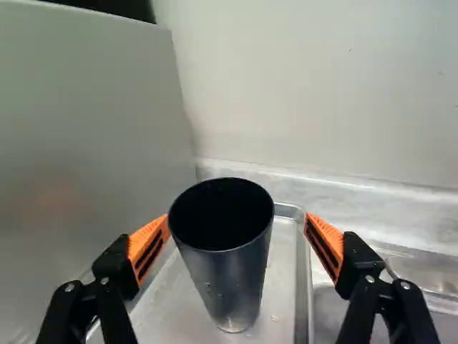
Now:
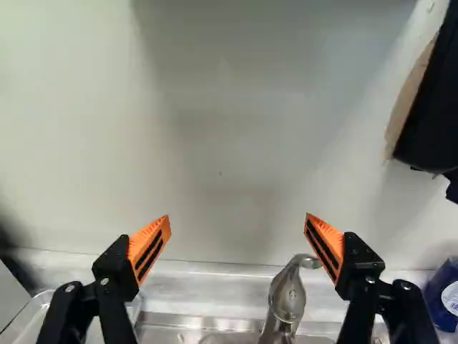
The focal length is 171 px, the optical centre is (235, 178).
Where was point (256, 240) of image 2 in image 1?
out of view
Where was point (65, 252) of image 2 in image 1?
[229, 160]
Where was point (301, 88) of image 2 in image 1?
out of view
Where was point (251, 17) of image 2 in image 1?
out of view
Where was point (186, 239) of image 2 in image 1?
[377, 146]
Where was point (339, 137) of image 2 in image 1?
out of view
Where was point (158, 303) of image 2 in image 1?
hidden
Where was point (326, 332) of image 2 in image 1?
out of view
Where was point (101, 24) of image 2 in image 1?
out of view
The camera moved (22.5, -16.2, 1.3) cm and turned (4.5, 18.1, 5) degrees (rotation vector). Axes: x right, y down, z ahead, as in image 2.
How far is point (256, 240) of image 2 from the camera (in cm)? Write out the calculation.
Same point in image 1: out of view, so can't triangulate
Depth by eye ≈ 32.4 cm
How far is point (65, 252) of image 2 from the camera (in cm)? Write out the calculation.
Same point in image 1: (229, 160)
Lens distortion: small
Without the rotation = (229, 160) rotated by (-4.5, -18.1, -5) degrees = (172, 176)
Disparity in x = 172 - 65 = 107 px
Pixels from centre = 172 - 235 = -63 px
Depth = (focal length · move right - pixels from centre · move ahead) / disparity = (171 · 22.5 - (-63) · 1.3) / 107 = (3847.5 - (-81.9)) / 107 = 3929.4 / 107 = 36.7 cm
